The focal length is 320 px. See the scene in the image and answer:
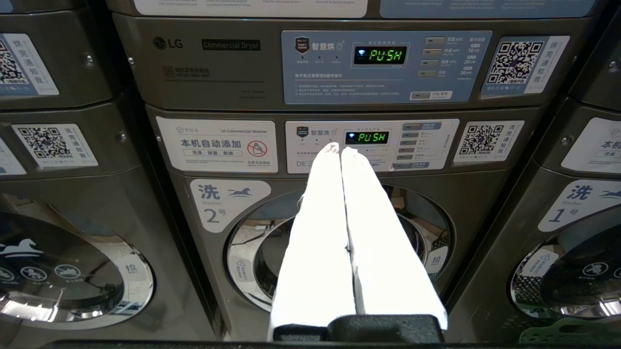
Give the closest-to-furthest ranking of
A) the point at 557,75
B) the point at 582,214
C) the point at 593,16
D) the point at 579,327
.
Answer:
the point at 593,16
the point at 557,75
the point at 582,214
the point at 579,327

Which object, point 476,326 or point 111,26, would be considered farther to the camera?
point 476,326

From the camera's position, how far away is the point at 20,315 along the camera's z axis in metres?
0.823

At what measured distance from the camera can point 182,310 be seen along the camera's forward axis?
0.911 meters

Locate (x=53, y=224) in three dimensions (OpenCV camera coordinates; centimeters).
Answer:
(-52.6, 9.5, 64.5)

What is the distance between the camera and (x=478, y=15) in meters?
0.401

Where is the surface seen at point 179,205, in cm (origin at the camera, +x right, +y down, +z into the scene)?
(-29.1, 6.1, 70.6)

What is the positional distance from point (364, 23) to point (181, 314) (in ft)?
2.977

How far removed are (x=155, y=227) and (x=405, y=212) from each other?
531 millimetres

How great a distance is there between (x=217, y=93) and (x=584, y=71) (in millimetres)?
567

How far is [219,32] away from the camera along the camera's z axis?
0.400 m

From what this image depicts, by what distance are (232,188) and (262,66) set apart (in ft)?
0.789

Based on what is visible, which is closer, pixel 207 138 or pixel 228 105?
pixel 228 105

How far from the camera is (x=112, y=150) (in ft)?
1.780

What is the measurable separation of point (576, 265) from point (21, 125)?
1157 millimetres

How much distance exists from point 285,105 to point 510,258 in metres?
0.659

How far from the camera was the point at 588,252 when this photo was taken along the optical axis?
0.723 m

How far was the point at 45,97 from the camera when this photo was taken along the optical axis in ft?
1.519

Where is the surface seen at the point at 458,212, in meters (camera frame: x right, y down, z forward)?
(0.308, 0.072, 0.662)

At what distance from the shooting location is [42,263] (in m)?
0.730

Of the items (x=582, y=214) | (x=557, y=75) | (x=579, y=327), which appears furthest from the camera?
(x=579, y=327)

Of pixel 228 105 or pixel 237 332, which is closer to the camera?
pixel 228 105

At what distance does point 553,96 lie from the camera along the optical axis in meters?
0.501
